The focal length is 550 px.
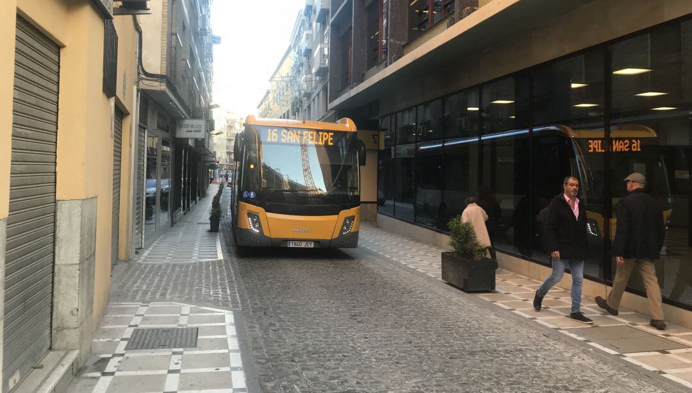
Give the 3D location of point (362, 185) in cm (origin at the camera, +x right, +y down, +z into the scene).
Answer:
(69, -46, 2328)

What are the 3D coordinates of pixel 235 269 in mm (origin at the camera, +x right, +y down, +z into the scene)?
(-2197, 1452, 10914)

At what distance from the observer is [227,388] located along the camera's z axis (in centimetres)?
451

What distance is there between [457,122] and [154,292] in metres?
8.86

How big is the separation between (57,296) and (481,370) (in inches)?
149

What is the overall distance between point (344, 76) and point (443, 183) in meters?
12.9

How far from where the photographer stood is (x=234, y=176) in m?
16.5

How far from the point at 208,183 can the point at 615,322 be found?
72.8m

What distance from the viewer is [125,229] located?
11.3 meters

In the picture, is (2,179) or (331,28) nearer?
(2,179)

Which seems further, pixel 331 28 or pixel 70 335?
pixel 331 28

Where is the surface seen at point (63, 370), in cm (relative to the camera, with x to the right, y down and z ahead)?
(-220, 135, 426)

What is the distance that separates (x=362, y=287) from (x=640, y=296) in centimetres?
414

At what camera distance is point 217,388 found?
14.8 ft

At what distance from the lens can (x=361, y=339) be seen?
6.10 m

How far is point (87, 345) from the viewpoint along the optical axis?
199 inches

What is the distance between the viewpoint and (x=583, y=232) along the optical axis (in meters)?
7.22

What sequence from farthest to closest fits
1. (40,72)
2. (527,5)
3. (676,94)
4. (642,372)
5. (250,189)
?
(250,189)
(527,5)
(676,94)
(642,372)
(40,72)

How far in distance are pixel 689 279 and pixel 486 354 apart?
10.5 feet

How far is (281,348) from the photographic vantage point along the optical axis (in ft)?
18.7

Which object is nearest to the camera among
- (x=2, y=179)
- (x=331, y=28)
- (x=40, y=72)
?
(x=2, y=179)

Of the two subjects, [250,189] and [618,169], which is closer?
[618,169]

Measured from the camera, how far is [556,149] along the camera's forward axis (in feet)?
32.3
